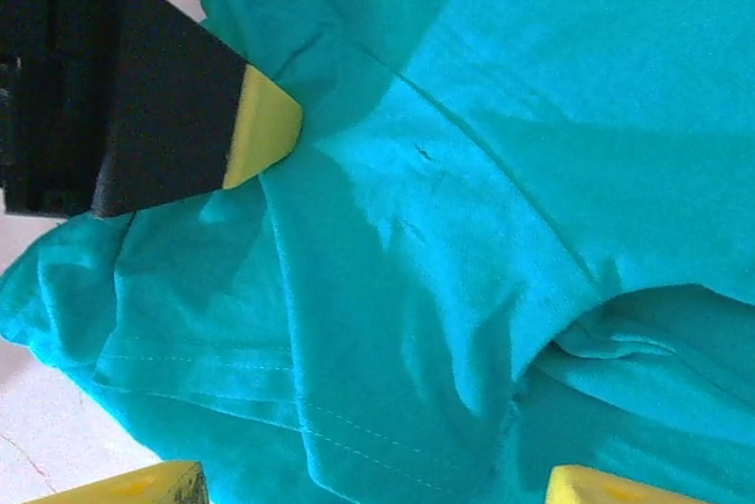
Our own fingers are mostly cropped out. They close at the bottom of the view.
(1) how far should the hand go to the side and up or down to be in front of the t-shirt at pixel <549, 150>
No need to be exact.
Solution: Correction is 4 centimetres to the right and 5 centimetres up.
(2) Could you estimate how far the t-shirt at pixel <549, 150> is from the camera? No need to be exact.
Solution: Approximately 13 centimetres.
